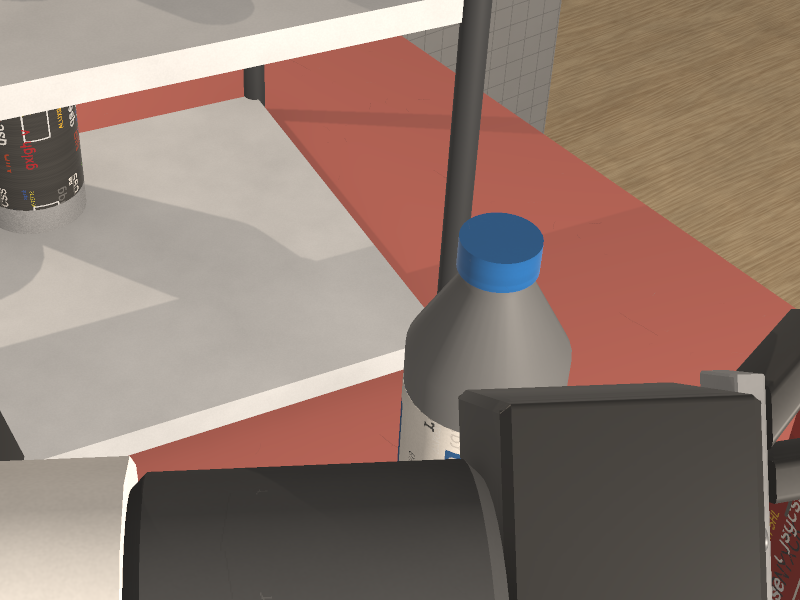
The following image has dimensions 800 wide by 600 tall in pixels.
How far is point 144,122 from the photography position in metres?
0.827

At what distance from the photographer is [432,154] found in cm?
84.0

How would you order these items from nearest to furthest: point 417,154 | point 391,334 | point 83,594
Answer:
point 83,594
point 391,334
point 417,154

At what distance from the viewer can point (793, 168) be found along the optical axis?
203.5 cm

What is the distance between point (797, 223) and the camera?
1.932 meters

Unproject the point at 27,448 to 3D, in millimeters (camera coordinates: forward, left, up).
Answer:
(623, 163, -65)

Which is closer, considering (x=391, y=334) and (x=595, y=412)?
(x=595, y=412)

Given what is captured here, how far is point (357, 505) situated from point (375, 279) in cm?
47.6

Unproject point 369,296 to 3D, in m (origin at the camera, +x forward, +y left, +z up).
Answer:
(0.715, 0.015, 0.002)

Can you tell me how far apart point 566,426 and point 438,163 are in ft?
1.948

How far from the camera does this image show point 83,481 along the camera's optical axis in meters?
0.251

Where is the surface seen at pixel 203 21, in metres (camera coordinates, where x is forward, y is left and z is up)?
(0.545, 0.075, 0.107)

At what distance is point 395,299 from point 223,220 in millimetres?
110

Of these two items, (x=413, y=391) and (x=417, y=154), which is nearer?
(x=413, y=391)

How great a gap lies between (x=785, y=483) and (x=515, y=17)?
1593 millimetres

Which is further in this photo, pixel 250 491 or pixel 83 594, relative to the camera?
pixel 250 491

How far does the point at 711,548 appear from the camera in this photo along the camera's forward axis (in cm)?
25.1

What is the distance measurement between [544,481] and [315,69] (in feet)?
2.261

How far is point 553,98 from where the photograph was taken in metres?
2.151

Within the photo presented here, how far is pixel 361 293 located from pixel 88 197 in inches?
6.53

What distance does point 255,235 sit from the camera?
0.749 meters

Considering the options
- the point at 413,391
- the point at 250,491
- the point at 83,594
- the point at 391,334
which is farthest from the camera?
the point at 391,334

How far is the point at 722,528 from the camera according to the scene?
25.2 centimetres
